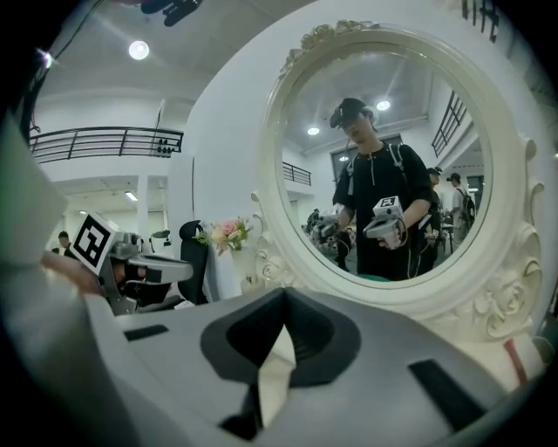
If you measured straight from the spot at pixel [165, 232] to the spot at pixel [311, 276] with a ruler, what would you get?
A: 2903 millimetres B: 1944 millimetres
A
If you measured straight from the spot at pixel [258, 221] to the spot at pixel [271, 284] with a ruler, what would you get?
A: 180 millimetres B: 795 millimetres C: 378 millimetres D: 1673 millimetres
A
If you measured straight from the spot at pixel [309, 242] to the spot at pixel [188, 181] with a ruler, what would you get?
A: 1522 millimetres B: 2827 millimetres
A
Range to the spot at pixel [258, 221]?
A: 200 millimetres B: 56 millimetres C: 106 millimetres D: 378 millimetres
D
